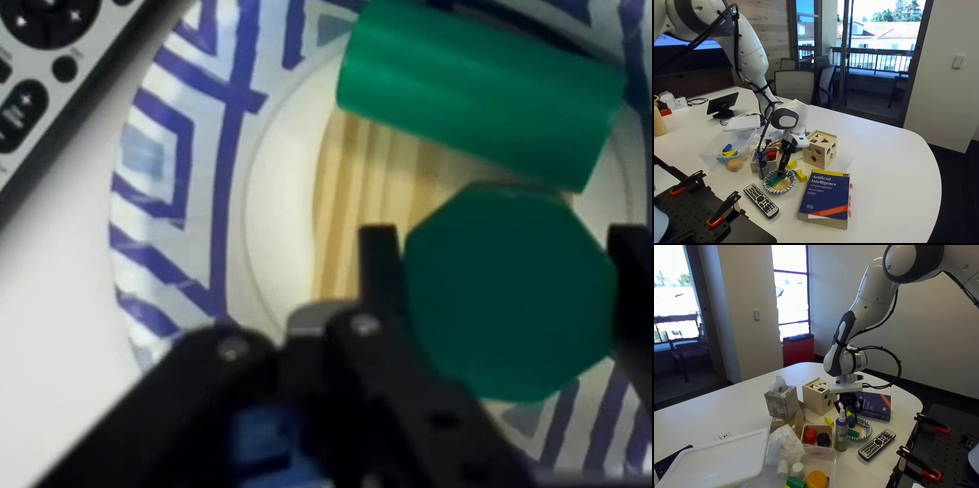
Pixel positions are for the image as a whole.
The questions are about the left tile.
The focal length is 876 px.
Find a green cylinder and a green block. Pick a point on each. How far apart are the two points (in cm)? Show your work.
Green cylinder: pixel (482, 92), depth: about 19.8 cm
Green block: pixel (511, 312), depth: about 16.1 cm
Offset across the image: about 4.4 cm
Depth offset = 19.8 - 16.1 = 3.7 cm
Straight-line distance = sqrt(offset across the image^2 + depth offset^2) = sqrt(4.4^2 + 3.7^2) = 5.7 cm
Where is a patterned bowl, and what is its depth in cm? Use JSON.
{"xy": [177, 205], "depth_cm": 21.6}
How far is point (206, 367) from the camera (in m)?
0.11
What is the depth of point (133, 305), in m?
0.21
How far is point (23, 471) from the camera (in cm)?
25.6
